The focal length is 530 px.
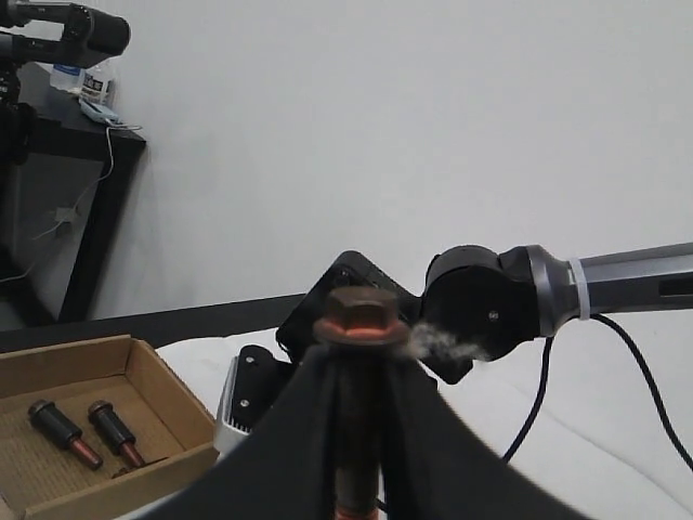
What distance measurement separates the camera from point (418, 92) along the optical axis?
80.1 centimetres

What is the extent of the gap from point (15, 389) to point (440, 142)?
592 mm

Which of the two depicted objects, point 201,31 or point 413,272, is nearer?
point 413,272

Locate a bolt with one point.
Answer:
(360, 319)

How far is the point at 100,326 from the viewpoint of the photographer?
58.5 centimetres

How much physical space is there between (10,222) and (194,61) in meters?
1.095

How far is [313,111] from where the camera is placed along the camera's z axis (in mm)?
944

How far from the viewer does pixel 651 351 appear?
632 millimetres

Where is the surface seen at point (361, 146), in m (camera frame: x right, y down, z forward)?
(0.022, -0.148, 0.881)

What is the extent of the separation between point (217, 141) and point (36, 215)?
0.898m

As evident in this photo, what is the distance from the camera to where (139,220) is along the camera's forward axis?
4.529 feet

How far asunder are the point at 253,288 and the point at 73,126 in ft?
1.963

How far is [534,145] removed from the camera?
691 millimetres

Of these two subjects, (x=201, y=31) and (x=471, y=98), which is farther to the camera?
(x=201, y=31)

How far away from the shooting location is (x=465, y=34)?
0.745 meters

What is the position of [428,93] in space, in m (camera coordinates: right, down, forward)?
(0.119, -0.211, 0.790)

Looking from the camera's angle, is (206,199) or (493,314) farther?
(206,199)

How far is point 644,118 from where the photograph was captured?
1.981ft
